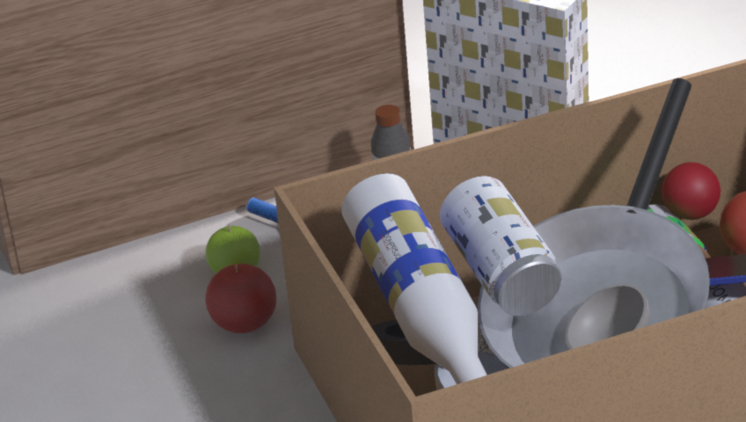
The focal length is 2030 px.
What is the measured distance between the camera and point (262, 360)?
90.19 inches

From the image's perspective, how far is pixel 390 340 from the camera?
6.803 ft

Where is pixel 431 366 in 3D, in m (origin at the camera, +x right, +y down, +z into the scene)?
(0.065, 0.172, 2.254)

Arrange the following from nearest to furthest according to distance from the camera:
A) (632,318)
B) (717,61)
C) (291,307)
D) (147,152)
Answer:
(632,318) < (291,307) < (147,152) < (717,61)

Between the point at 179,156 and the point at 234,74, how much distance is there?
4.85 inches

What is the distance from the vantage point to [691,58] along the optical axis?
276.2cm

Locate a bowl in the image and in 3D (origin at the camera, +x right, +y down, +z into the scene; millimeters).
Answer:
(608,315), at (243, 108, 2094)

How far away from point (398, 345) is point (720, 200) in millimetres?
539

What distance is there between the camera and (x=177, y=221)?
2518 mm

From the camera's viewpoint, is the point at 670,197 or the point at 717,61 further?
the point at 717,61

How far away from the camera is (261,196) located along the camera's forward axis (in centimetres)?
255.1

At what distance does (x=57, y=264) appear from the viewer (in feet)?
8.13

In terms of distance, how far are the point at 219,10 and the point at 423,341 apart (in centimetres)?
58.1

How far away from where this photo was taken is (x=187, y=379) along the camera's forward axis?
2273mm

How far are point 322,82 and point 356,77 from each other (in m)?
0.05

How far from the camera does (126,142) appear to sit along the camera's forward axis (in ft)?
7.97

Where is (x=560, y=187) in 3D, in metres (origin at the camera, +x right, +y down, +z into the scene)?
(0.214, -0.027, 2.315)

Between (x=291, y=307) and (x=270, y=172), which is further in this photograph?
(x=270, y=172)

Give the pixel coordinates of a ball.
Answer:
[691, 191]
